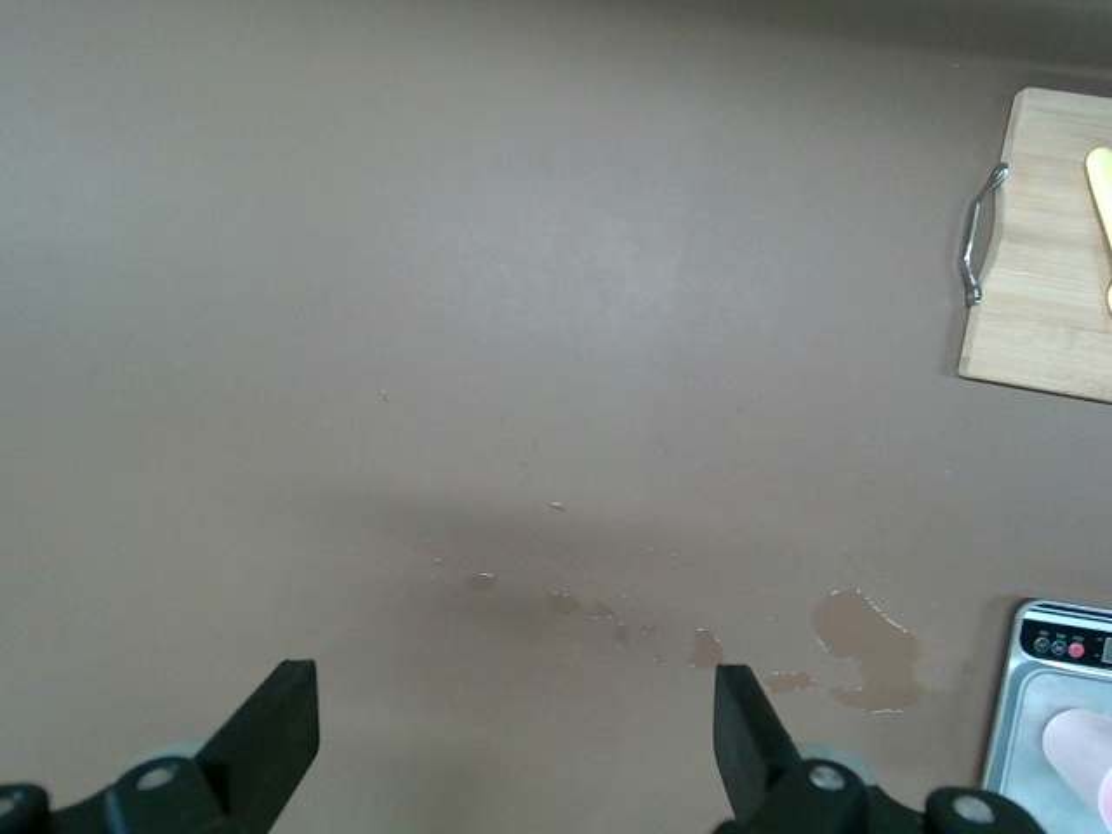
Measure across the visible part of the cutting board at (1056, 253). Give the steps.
True size ≈ 23.8 cm
Endpoints: (1034, 387), (1083, 96)
Size in the image = sqrt((1083 - 1034)^2 + (387 - 96)^2) = 295 px
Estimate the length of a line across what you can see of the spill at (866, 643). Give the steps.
True size ≈ 10.3 cm
Endpoints: (865, 596), (869, 709)
Size in the image = sqrt((869 - 865)^2 + (709 - 596)^2) = 113 px
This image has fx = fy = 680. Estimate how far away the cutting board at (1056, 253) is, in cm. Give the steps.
Distance = focal length * true size / size in the image = 680 * 23.8 / 295 = 54.9 cm
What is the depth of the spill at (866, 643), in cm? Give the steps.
Distance = focal length * true size / size in the image = 680 * 10.3 / 113 = 62.0 cm
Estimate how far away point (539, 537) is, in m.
0.593
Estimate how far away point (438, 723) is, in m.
0.608
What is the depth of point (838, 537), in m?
0.584
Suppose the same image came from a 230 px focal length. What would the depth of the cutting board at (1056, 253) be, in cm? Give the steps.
Distance = focal length * true size / size in the image = 230 * 23.8 / 295 = 18.6 cm
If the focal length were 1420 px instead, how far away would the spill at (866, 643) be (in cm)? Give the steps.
Distance = focal length * true size / size in the image = 1420 * 10.3 / 113 = 129.4 cm
